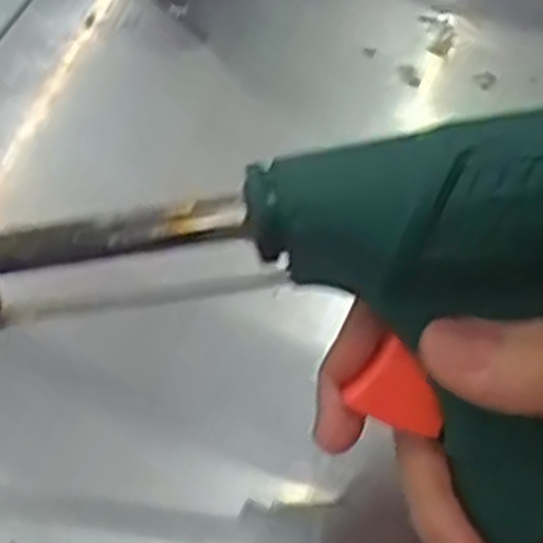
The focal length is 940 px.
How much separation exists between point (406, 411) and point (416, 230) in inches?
2.13

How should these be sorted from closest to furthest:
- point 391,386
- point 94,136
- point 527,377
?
point 527,377 < point 391,386 < point 94,136

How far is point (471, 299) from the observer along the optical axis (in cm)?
23.6

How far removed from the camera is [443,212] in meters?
0.226

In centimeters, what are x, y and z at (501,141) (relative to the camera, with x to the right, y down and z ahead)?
(5.4, -3.1, 22.6)

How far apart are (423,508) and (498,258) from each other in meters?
0.072

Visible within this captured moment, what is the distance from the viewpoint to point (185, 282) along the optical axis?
0.259 meters

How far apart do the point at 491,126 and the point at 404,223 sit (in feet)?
0.110

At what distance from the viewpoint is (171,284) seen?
0.259m

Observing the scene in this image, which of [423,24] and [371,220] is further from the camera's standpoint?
[423,24]

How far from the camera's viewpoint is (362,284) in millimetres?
240

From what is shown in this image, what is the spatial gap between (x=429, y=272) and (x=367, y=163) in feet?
0.100

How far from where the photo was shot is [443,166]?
0.227 metres

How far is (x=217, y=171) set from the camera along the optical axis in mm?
458

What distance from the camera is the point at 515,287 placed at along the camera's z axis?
9.21 inches

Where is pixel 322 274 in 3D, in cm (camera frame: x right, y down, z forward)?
(1.3, 0.0, 24.3)

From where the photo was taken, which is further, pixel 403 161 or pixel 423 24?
pixel 423 24

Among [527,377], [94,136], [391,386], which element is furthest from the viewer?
[94,136]

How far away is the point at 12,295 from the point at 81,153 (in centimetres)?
18.4

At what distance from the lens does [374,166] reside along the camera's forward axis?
23.4cm

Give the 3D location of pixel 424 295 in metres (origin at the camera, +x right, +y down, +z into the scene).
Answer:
(0.037, 0.006, 0.236)

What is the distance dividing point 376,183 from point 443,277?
0.091ft

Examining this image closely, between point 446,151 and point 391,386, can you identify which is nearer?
point 446,151
